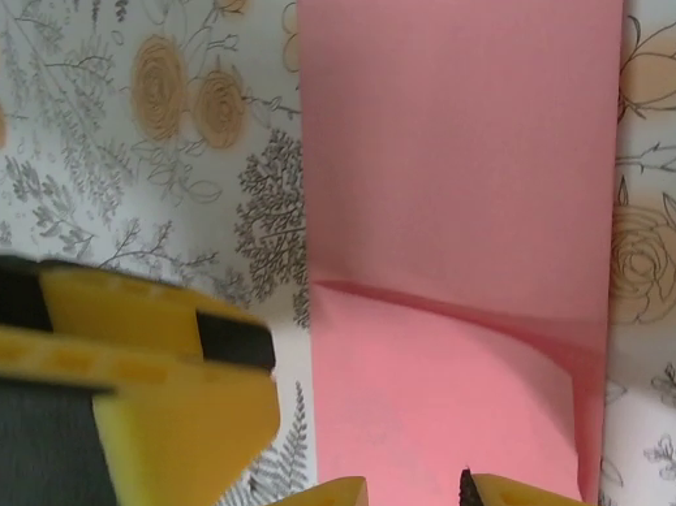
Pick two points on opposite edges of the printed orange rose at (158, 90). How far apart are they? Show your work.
Physical size: about 3.9 cm
Edge pixels: (158, 35), (158, 139)
Size in the image = 139 - 35 = 104 px
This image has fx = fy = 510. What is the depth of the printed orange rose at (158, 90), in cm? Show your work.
Distance from the camera = focal length * physical size / size in the image = 510 * 3.9 / 104 = 19.1 cm
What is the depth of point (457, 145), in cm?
12.9
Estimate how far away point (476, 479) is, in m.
0.086
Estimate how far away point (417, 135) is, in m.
0.135
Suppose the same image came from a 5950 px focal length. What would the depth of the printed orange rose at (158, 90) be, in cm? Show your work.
Distance from the camera = focal length * physical size / size in the image = 5950 * 3.9 / 104 = 223.1 cm
